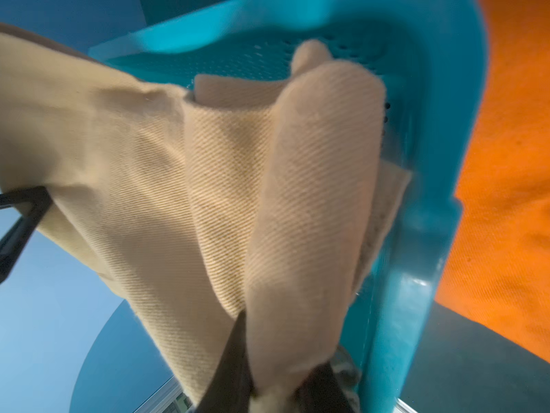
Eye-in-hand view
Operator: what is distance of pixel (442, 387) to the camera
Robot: 239 millimetres
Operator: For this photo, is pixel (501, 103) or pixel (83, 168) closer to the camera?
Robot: pixel (501, 103)
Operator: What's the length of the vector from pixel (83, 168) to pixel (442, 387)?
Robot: 367 millimetres
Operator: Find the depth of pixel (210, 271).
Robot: 93 millimetres
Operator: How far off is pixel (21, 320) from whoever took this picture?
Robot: 383 millimetres
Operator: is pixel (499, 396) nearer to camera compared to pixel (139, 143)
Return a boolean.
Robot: false
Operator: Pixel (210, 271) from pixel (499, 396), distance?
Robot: 266 millimetres
